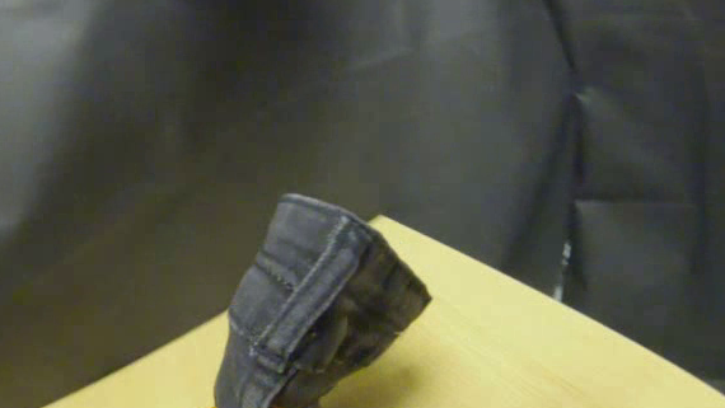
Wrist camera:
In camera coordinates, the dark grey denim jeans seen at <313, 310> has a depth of 10 centimetres.
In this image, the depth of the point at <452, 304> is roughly 36 centimetres.
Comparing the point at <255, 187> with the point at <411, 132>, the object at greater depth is the point at <411, 132>.
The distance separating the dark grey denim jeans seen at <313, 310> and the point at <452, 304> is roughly 28 centimetres.
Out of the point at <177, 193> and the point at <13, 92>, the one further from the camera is the point at <177, 193>.
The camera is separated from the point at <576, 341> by 27 centimetres.
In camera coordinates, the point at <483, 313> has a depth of 33 centimetres.
